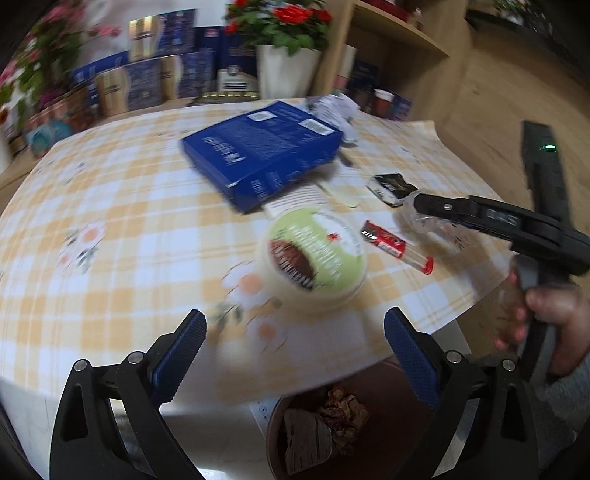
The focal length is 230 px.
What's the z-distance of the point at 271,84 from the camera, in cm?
About 49.3 cm.
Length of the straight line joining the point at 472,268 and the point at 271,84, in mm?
They're about 604 mm apart.
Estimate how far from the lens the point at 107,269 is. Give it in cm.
Close to 14.1 cm.
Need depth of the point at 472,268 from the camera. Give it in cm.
Maybe 21.9 cm.
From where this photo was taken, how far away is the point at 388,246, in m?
About 0.202 m.
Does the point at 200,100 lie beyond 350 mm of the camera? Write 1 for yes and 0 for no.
1
